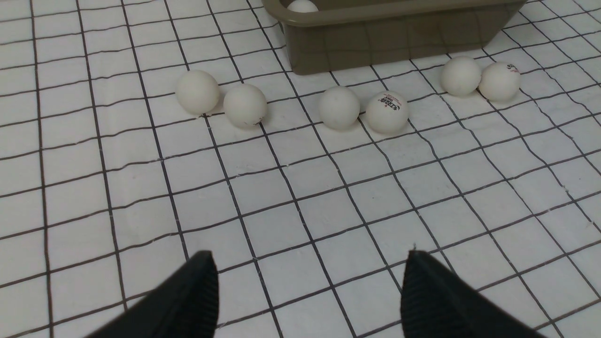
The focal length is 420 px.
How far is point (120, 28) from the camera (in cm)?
47.9
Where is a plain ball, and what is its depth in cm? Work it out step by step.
Pixel: (197, 87)
Edges: (181, 76), (213, 108)
Apparent size = √((213 − 181)² + (108 − 76)²) = 45 px
True size ≈ 4.1 cm
Distance = focal length × true size ÷ apparent size = 420 × 4.1 ÷ 45 = 38.3 cm
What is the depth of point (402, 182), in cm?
38.8
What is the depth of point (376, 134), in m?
0.420
